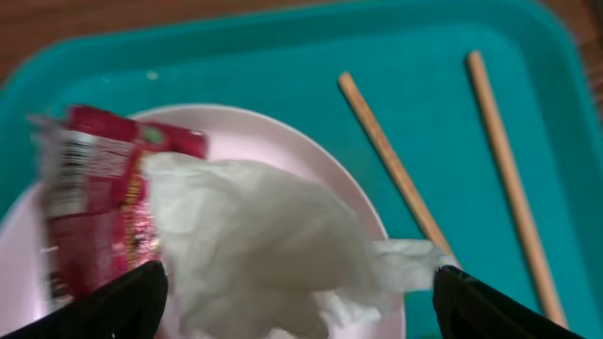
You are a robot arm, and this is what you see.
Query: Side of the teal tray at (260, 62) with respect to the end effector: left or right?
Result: Left.
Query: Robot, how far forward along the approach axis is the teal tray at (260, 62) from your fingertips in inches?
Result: ~5 inches.
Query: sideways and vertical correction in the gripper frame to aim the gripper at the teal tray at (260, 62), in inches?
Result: Left 1 inch, up 2 inches.
